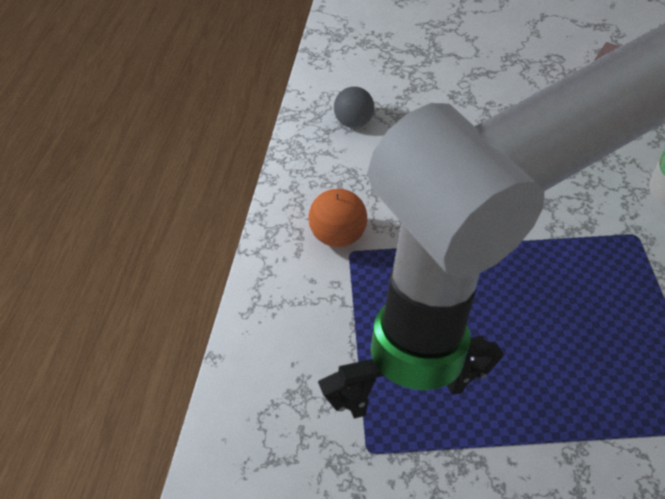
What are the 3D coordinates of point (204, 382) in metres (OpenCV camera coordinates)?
(-0.137, 0.142, 0.780)

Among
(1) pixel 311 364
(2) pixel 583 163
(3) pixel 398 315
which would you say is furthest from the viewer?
(1) pixel 311 364

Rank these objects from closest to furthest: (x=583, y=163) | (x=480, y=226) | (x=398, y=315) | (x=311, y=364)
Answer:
(x=480, y=226) < (x=583, y=163) < (x=398, y=315) < (x=311, y=364)

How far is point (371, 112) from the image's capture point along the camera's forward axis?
99.6 cm

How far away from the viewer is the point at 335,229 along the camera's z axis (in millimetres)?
845

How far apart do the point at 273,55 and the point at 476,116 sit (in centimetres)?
176.1

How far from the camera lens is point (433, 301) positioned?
1.484ft

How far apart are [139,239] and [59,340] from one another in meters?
0.373

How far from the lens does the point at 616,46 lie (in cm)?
105.7

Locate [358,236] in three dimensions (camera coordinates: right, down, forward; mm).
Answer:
(31, -15, 864)

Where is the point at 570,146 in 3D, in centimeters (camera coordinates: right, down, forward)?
(13.6, -5.9, 41.7)

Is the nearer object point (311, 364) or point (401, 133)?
point (401, 133)

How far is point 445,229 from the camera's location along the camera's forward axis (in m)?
0.391

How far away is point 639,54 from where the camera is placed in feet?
1.414

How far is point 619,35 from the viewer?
44.99 inches

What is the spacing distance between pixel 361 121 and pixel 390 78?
0.444 feet

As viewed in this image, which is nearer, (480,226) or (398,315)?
(480,226)

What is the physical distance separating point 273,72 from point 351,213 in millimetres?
1864

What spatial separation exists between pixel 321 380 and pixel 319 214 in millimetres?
358

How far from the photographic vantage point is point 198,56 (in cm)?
267.2

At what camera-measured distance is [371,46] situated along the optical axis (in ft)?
3.749

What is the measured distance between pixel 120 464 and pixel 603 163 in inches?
50.56

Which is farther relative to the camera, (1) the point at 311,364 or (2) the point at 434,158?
(1) the point at 311,364
